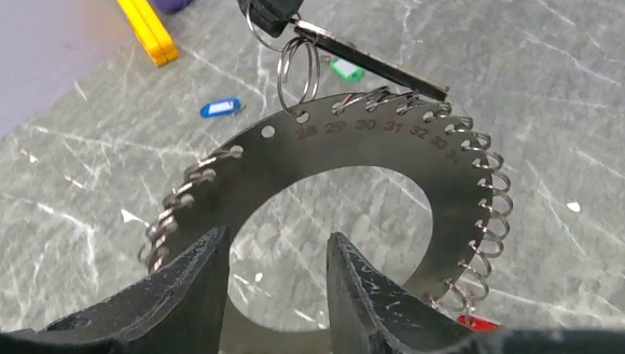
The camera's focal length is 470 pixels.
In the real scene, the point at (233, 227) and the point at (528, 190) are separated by 275 millimeters, point to point.
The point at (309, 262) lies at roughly 367 millimeters from the camera.
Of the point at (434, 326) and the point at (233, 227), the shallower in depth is the point at (434, 326).
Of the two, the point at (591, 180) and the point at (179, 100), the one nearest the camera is the point at (591, 180).
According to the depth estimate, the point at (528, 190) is 368 millimeters from the camera.
